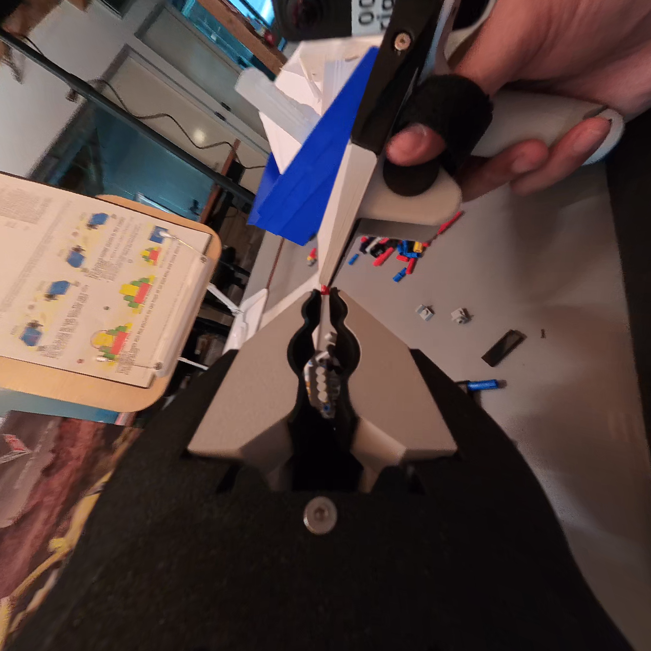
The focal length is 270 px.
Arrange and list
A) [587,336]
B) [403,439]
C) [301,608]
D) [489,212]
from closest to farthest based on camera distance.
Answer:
[301,608]
[403,439]
[587,336]
[489,212]

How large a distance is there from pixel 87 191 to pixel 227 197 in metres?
3.070

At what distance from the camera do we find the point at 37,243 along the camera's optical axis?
0.437 m

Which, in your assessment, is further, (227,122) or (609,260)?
(227,122)

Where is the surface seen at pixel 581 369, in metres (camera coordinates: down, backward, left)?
(0.021, -0.133, -0.124)

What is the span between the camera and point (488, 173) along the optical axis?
0.146 m

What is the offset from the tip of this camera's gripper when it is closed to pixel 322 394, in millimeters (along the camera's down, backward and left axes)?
(73, -77, 2)

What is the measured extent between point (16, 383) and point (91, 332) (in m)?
0.108

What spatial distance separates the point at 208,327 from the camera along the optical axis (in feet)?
6.137

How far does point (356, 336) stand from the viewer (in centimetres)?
10.2

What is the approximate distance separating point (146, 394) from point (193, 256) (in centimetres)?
24.0

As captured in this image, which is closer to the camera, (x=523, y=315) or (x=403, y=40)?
(x=403, y=40)

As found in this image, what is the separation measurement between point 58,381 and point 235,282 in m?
2.416

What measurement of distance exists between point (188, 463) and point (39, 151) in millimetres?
4724

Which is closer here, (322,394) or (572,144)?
(572,144)

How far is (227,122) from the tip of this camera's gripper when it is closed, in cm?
556.7

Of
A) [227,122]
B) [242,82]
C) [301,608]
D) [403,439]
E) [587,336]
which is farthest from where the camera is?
[227,122]

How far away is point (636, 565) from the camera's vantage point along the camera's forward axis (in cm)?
10.1

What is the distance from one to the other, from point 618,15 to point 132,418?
2048 mm

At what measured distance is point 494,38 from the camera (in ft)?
0.349

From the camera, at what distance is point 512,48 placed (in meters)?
0.106

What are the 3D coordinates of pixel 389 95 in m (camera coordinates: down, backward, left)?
(-0.095, -0.113, -0.026)

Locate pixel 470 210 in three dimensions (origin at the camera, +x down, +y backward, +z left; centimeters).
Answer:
(-9.4, -22.3, -11.9)

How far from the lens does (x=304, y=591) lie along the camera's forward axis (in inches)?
1.62

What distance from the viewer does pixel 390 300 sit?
0.854 ft

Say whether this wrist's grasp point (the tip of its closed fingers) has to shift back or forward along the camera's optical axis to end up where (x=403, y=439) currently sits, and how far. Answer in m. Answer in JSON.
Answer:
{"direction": "back", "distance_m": 0.086}

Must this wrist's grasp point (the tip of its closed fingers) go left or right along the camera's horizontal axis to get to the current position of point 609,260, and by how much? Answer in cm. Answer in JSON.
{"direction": "right", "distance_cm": 14.5}
